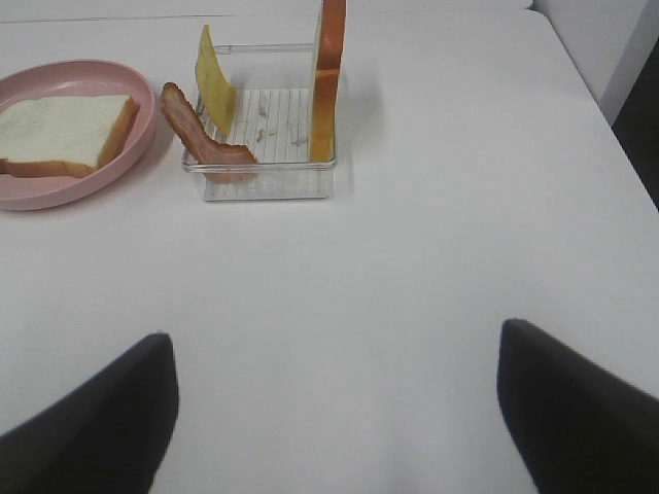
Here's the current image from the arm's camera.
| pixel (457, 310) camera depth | 395 mm. |
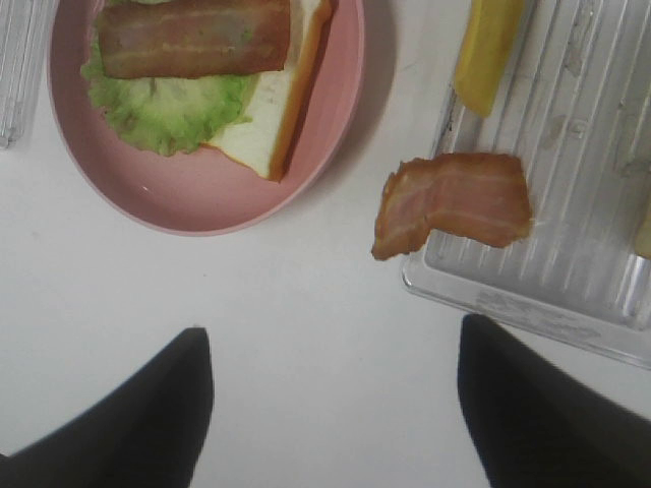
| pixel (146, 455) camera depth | 82 mm. |
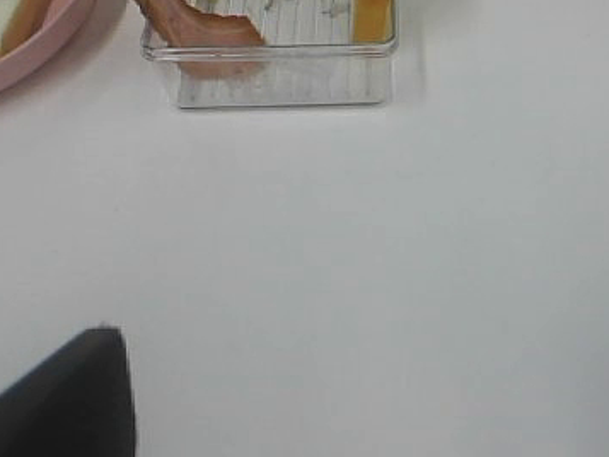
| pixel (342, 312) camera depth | 395 mm. |
